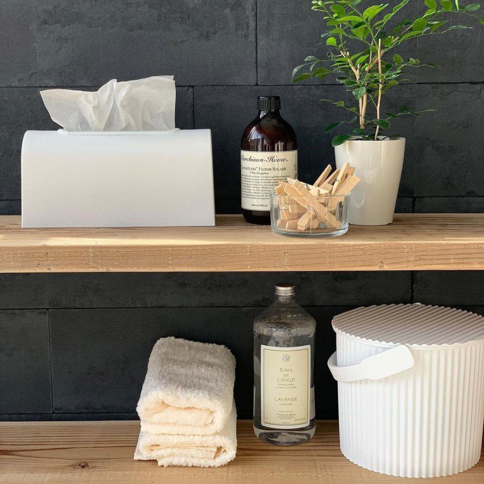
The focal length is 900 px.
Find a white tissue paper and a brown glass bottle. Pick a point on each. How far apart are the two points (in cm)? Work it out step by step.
White tissue paper: pixel (115, 106), depth ≈ 130.2 cm
Brown glass bottle: pixel (265, 158), depth ≈ 126.1 cm
Offset in the image plane ≈ 22.9 cm
Depth offset = 130.2 - 126.1 = 4.1 cm
Total distance = sqrt(offset in the image plane^2 + depth offset^2) = sqrt(22.9^2 + 4.1^2) = 23.3 cm
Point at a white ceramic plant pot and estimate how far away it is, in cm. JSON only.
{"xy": [373, 177], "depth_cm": 126.0}
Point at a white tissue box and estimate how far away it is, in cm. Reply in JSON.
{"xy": [117, 178], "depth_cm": 124.3}
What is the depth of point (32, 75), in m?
1.372
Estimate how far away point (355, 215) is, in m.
1.279
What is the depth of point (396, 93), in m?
1.377
